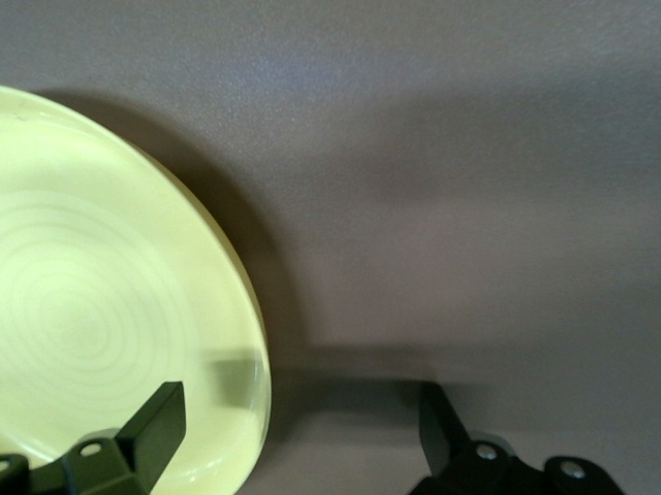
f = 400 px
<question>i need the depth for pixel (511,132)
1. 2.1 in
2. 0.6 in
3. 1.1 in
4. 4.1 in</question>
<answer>4.</answer>
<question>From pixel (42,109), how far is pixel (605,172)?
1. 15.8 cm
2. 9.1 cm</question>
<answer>1.</answer>
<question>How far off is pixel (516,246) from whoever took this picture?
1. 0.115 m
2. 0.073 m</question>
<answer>1.</answer>
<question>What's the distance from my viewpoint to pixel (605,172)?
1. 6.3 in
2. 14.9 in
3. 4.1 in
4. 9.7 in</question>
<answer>3.</answer>
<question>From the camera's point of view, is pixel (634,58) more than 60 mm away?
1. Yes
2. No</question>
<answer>1.</answer>
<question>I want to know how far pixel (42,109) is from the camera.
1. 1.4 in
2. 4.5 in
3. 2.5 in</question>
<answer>2.</answer>
